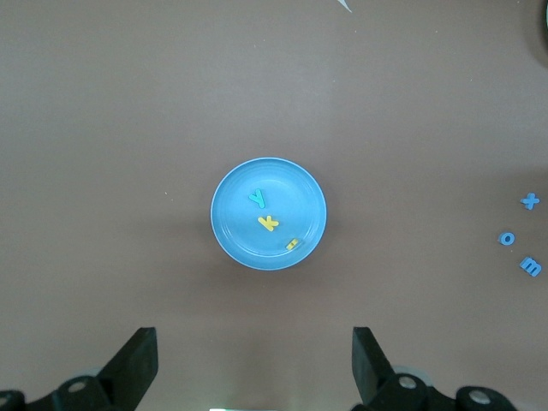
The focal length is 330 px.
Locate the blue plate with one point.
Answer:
(241, 244)

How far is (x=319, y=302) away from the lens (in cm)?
62.7

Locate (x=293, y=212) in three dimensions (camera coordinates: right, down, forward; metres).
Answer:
(0.029, 0.006, 0.588)

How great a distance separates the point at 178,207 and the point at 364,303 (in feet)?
1.274

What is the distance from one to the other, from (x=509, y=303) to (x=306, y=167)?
482 mm

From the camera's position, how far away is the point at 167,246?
596 mm

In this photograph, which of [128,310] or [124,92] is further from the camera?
[128,310]

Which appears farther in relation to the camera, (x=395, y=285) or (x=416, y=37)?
(x=395, y=285)

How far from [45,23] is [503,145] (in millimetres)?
792

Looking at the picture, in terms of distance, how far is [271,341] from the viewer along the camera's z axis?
2.092 feet

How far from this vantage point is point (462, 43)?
0.550 metres

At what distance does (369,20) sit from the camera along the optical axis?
53.9 cm

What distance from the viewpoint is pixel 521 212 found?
609mm

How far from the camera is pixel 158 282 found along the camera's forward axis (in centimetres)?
60.8

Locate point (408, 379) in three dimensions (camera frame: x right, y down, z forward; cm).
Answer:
(4.1, 5.4, 10.4)

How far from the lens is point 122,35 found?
52.8 centimetres

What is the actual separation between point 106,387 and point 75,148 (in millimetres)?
554

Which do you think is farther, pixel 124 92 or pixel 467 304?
pixel 467 304
